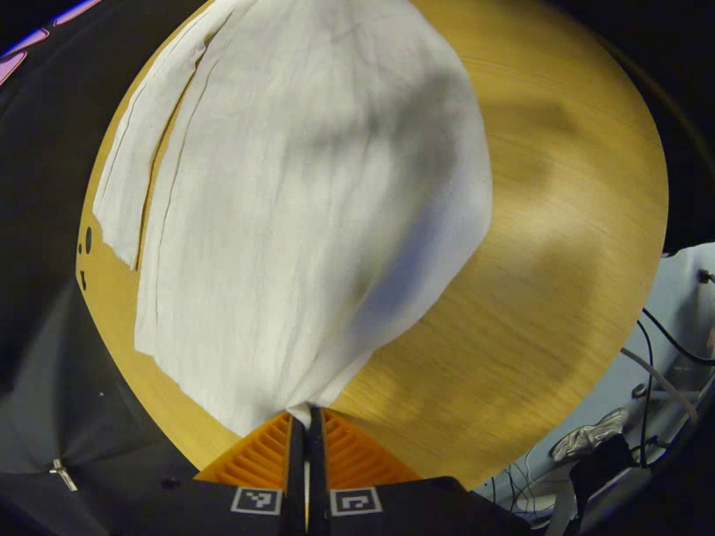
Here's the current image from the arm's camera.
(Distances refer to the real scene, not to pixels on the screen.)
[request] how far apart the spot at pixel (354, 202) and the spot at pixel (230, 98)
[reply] 6.0 inches
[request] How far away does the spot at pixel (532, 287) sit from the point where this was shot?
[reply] 3.6 inches
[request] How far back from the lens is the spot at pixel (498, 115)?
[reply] 3.7 inches
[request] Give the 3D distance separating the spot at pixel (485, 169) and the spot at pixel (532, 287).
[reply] 2.1 inches
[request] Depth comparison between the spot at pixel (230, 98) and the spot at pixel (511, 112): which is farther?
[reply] the spot at pixel (230, 98)
